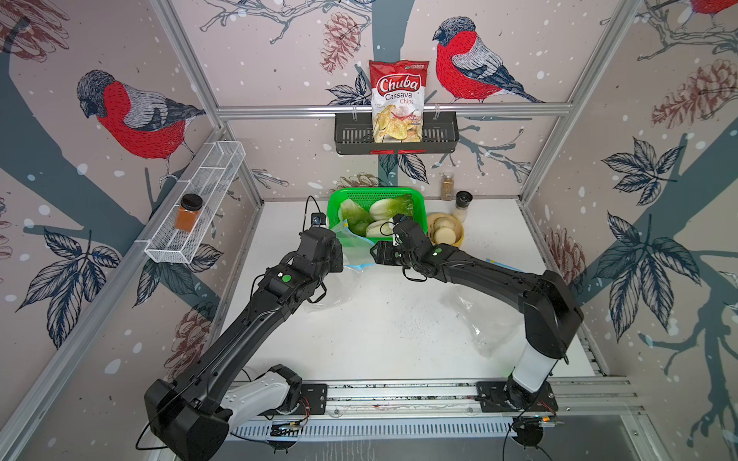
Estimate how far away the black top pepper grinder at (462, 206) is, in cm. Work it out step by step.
Edge pixels: (461, 221), (464, 190)
Physical span ≈ 12.6 cm
Apparent span = sqrt((464 - 461)^2 + (221 - 190)^2) = 31 px
Focal length ≈ 280 px
Depth = focal length * physical span / apparent span = 280 * 12.6 / 31 = 113.8 cm
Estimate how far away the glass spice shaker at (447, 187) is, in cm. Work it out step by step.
Edge pixels: (447, 173), (447, 201)
Physical span ≈ 12.2 cm
Apparent span = 201 - 173 = 28 px
Depth = focal length * physical span / apparent span = 280 * 12.2 / 28 = 122.0 cm
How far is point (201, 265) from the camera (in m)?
0.898
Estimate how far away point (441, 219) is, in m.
1.090
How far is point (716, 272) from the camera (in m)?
0.569
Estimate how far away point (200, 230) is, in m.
0.732
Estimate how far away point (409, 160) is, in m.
1.165
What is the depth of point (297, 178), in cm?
120.0
